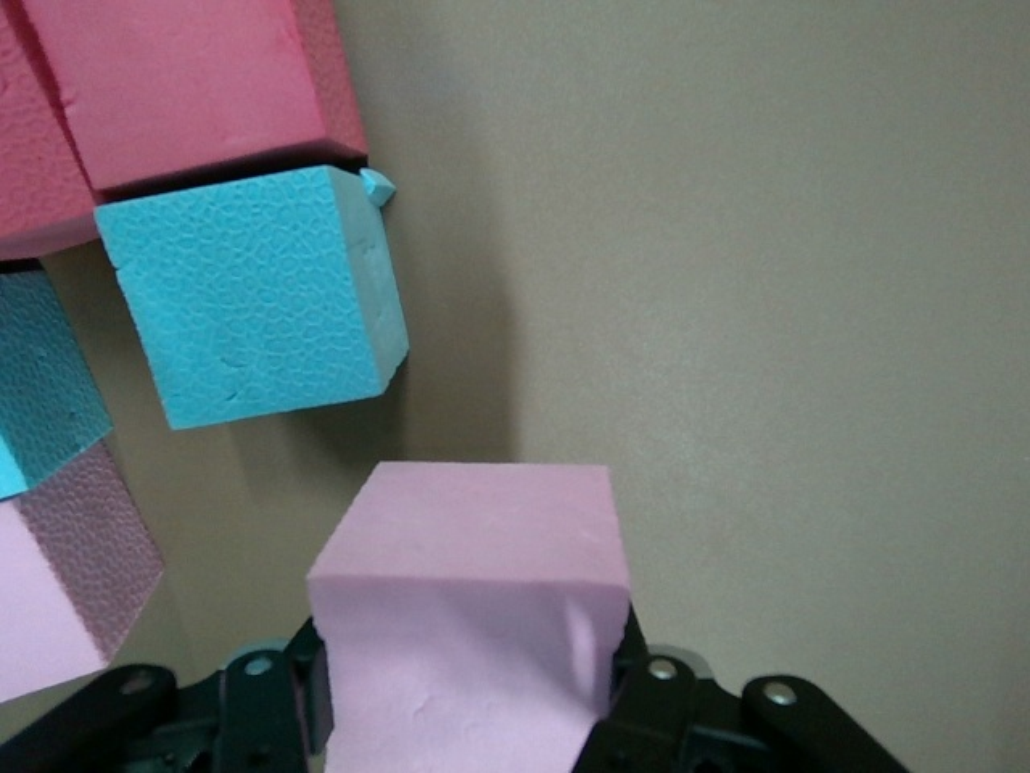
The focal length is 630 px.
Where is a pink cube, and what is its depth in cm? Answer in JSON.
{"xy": [177, 87], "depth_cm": 14.3}
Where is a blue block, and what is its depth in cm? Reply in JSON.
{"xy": [259, 285], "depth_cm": 15.5}
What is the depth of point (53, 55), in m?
0.14
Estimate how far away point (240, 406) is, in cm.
16.4
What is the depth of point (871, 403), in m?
0.23
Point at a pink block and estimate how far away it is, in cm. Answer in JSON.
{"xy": [470, 583], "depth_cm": 11.7}
